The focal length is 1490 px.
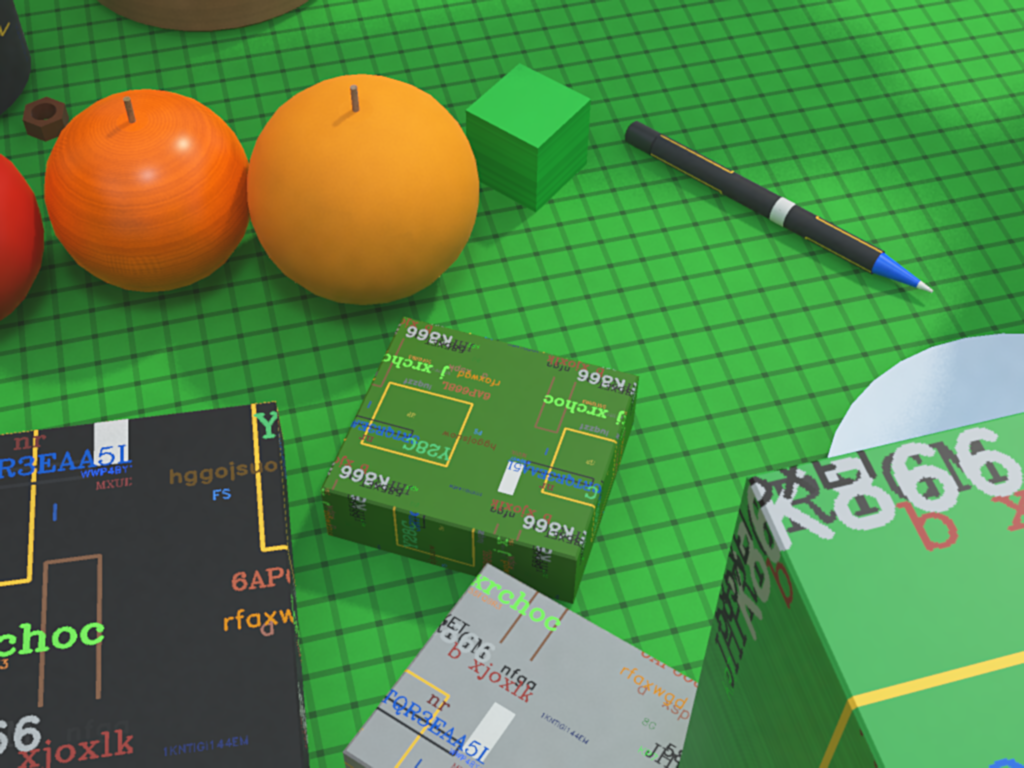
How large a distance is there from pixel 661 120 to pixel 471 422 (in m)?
0.197

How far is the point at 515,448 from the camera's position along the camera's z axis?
0.486 m

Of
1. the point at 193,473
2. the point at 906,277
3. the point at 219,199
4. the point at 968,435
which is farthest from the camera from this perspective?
the point at 906,277

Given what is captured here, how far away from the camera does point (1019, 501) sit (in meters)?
0.274

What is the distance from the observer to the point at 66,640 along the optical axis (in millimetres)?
447

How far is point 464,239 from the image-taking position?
53.6 cm

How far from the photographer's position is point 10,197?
1.701ft

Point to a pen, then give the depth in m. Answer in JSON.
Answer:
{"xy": [769, 204], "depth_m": 0.583}

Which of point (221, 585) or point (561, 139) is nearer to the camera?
point (221, 585)

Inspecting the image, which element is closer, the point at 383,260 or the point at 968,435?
the point at 968,435

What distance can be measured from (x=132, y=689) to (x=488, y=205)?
24.7 centimetres

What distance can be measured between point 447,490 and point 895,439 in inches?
6.18

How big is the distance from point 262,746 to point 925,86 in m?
0.402

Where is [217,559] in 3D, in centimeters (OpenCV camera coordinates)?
(-9.2, 5.5, 46.4)

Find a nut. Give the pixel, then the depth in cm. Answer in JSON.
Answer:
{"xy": [42, 113], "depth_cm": 62.0}

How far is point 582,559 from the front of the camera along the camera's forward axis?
0.476m

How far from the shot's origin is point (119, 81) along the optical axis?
637 mm

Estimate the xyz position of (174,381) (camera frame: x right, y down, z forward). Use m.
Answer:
(-0.122, -0.001, 0.538)

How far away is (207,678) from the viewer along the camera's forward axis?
1.442ft
